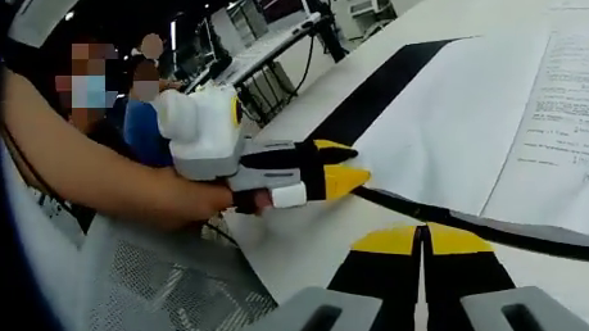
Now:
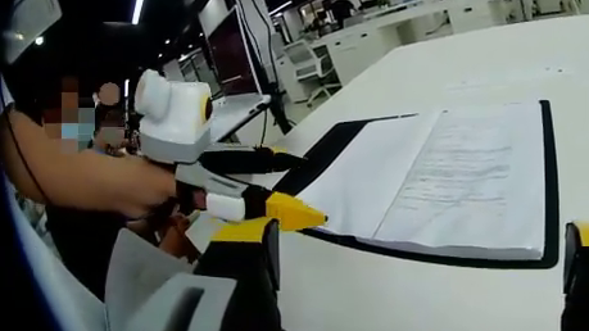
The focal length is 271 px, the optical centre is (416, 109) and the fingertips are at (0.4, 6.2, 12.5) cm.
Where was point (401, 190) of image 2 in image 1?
[519, 133]
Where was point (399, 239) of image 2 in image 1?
[534, 220]
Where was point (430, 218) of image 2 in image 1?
[580, 184]
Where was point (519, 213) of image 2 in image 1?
out of view
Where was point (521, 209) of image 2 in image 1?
out of view
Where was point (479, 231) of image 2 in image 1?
out of view
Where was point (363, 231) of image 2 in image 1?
[465, 203]
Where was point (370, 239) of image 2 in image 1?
[477, 216]
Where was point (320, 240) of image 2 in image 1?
[386, 209]
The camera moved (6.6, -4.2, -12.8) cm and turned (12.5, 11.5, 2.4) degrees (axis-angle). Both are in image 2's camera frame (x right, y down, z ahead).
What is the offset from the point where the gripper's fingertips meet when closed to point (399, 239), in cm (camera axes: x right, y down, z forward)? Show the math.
In image 1: (534, 220)
Lens distortion: too large to triangulate
Estimated depth ≈ 27.1 cm
Right of the camera ≈ -1.8 cm
Down from the camera ≈ 14.1 cm
From the fingertips = (right, down, depth) − fingertips = (-1.8, 14.1, 27.1) − (0.4, 6.2, 12.5) = (-2.2, 7.9, 14.6) cm
Would closing now pinch that exact spot? no
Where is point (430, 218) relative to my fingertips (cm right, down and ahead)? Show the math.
In image 1: (580, 184)
Lens distortion: too large to triangulate
Estimated depth ≈ 28.7 cm
Right of the camera ≈ 1.6 cm
Down from the camera ≈ 12.3 cm
From the fingertips = (right, down, depth) − fingertips = (1.6, 12.3, 28.7) − (0.4, 6.2, 12.5) = (1.2, 6.1, 16.2) cm
Would closing now pinch that exact spot? no
